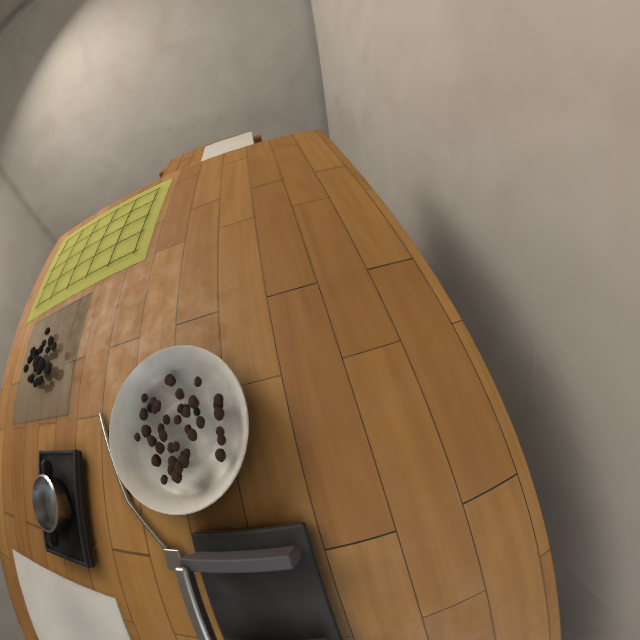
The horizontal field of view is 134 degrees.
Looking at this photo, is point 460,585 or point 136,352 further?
point 136,352

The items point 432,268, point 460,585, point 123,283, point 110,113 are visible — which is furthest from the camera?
point 110,113

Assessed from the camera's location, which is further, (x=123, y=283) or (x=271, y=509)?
(x=123, y=283)

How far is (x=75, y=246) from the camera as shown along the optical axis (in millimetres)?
644

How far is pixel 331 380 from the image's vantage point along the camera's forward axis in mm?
328

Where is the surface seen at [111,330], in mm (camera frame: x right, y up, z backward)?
(-402, -20, -419)

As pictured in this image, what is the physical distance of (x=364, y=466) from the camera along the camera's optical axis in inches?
10.59

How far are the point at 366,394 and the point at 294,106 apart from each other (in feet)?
7.823

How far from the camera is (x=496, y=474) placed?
9.28 inches

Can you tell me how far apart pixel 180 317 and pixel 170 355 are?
0.104m

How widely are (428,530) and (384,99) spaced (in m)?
1.416

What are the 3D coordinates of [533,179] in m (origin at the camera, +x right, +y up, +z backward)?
(0.492, 0.324, -0.433)

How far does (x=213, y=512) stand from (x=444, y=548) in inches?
10.59

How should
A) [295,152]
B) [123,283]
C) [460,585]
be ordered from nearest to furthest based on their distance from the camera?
[460,585]
[123,283]
[295,152]

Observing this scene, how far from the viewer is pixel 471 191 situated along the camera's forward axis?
682 mm

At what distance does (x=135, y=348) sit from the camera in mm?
389

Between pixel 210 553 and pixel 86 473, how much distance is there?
27.5 cm

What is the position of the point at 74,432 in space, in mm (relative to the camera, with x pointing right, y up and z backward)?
(-434, -199, -313)

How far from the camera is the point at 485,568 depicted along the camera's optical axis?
175 mm

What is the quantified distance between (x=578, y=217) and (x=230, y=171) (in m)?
0.875

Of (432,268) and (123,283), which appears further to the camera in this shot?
(432,268)

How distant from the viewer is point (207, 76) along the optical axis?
1360 mm

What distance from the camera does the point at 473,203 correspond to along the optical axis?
2.284 feet
